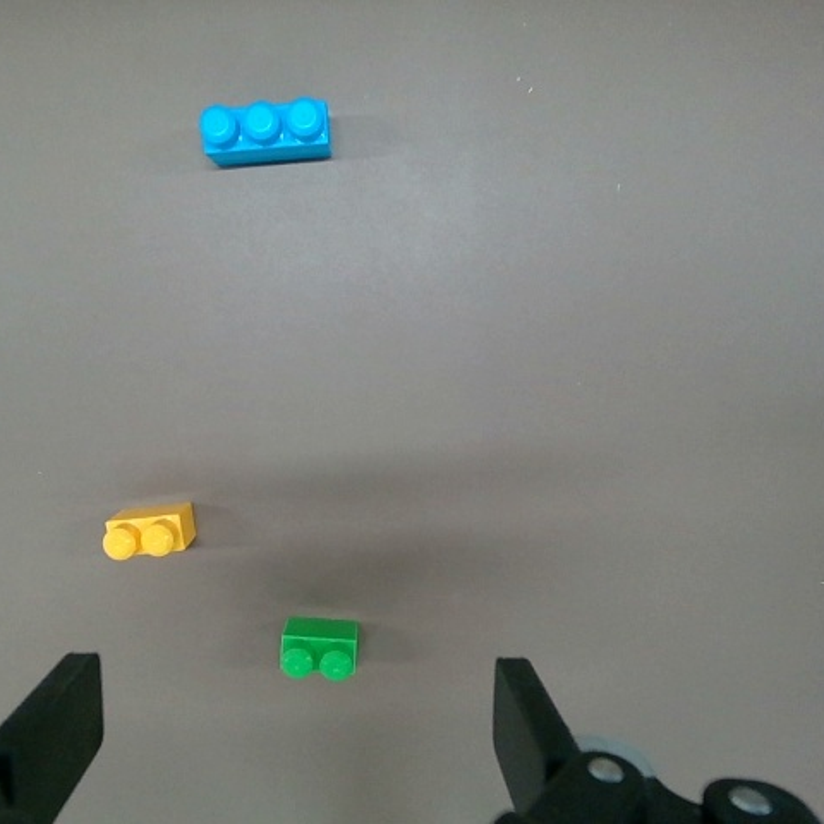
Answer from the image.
Before approaching the blue three-stud brick at (x=265, y=131), the arm must first move five centimetres to the left and twenty-four centimetres up.
The forward offset of the green two-stud brick at (x=320, y=648) from the gripper's fingertips along the gripper's axis is thirty-seven centimetres.
Along the gripper's pointing direction, the yellow block lies ahead of the fingertips by thirty-five centimetres.
From the hand's current position, the yellow block is to the left.
The approach-axis offset between the TCP and the blue three-stud brick at (x=265, y=131) is thirty-four centimetres.
